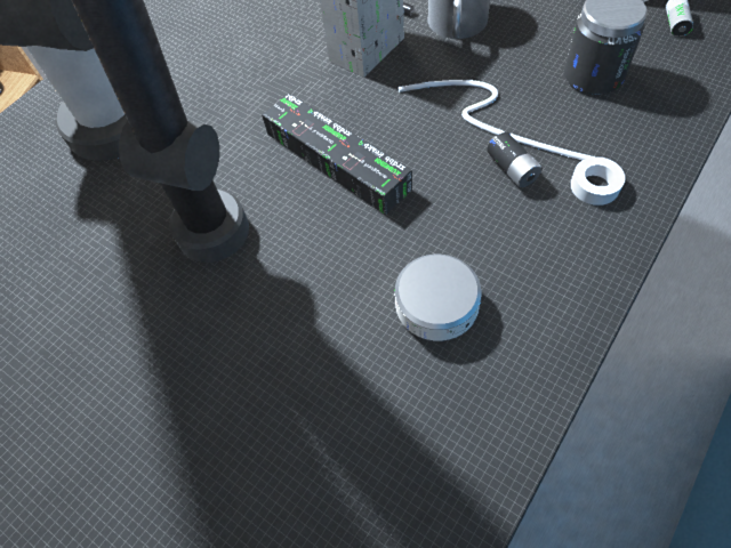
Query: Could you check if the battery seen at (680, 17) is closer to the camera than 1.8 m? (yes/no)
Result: Yes.
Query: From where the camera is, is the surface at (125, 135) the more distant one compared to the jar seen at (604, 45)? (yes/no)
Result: No.
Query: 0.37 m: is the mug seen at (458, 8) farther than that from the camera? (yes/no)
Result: Yes.
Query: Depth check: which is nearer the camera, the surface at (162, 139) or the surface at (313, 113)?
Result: surface at (162, 139)
